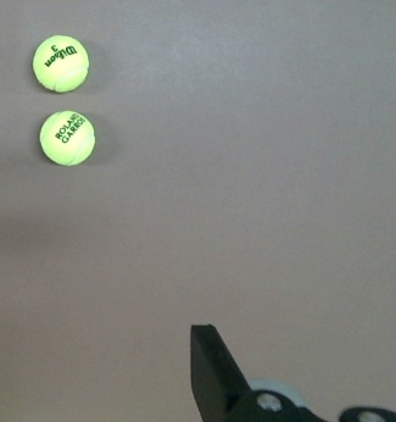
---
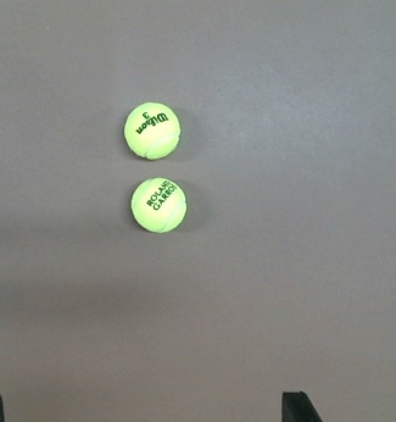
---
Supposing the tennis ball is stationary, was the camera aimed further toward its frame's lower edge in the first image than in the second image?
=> yes
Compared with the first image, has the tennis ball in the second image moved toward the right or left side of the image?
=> right
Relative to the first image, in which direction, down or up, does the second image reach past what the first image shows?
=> up
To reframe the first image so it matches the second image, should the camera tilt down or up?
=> up
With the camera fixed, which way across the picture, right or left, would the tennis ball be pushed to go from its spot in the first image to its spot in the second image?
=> right
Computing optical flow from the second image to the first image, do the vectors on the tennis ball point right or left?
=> left
